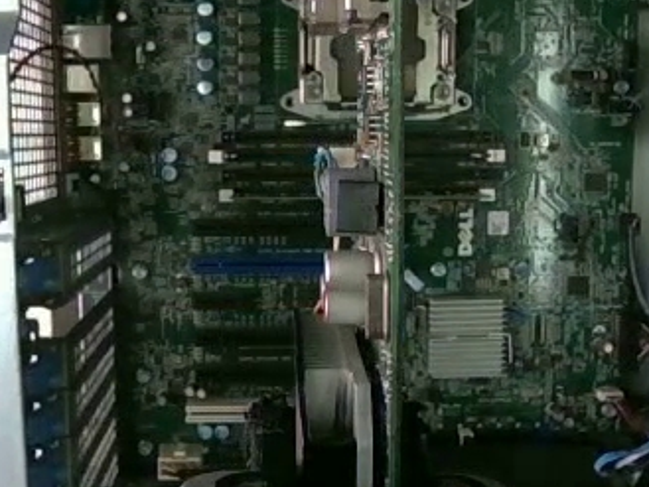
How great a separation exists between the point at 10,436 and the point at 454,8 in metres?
0.300

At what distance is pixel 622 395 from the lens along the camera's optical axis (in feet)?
1.469

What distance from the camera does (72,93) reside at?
1.284 feet

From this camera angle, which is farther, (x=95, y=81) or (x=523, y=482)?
(x=523, y=482)

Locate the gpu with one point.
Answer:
(385, 215)

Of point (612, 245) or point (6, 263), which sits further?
point (612, 245)

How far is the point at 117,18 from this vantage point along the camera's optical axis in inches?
15.52

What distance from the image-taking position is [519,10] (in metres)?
0.418

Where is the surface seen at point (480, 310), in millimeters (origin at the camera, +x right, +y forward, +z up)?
(86, 436, -37)

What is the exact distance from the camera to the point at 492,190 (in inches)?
16.49

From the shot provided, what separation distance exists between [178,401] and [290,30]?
214mm

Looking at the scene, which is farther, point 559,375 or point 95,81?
point 559,375

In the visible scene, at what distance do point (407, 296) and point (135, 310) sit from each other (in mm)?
151

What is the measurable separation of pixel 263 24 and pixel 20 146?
14.9 centimetres

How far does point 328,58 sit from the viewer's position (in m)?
0.410

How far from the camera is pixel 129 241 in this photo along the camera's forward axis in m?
0.424

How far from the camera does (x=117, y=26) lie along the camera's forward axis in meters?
0.405

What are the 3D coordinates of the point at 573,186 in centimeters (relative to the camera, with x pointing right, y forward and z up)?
(13.7, 43.3, 3.2)
